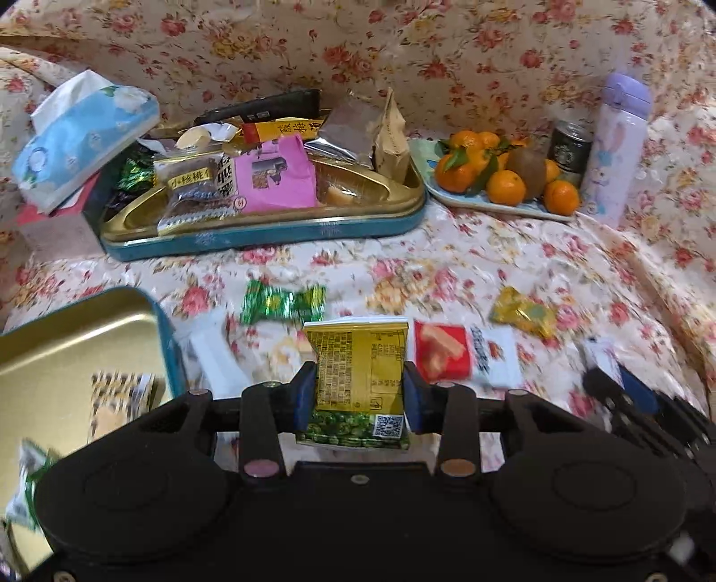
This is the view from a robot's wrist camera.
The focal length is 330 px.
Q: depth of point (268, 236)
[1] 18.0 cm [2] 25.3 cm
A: [2]
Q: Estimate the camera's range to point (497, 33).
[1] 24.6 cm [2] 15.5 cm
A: [1]
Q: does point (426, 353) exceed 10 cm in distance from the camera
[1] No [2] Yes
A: [2]
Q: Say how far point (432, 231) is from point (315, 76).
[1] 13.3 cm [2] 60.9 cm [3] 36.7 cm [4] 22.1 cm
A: [4]
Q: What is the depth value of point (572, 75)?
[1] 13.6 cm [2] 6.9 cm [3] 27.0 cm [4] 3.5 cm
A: [3]
